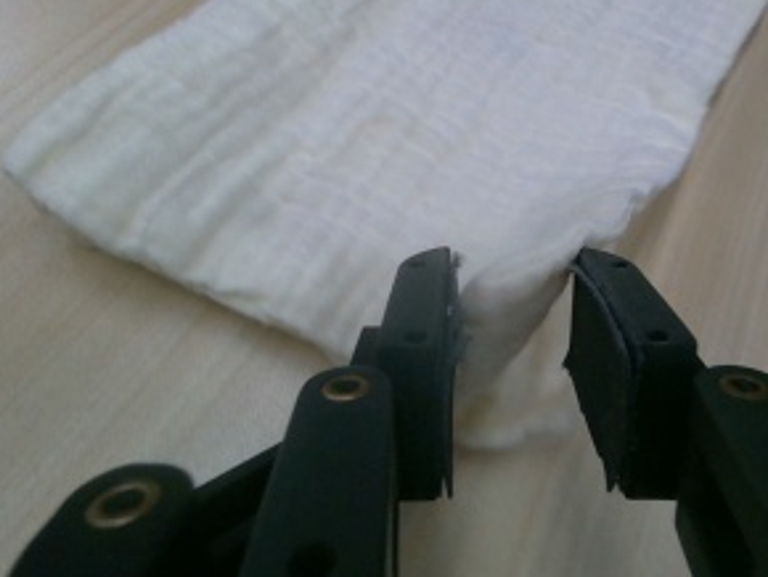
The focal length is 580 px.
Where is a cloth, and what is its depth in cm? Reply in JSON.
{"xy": [414, 96], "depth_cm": 17.3}
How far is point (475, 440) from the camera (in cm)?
12.7
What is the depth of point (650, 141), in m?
0.18
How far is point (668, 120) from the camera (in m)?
0.19
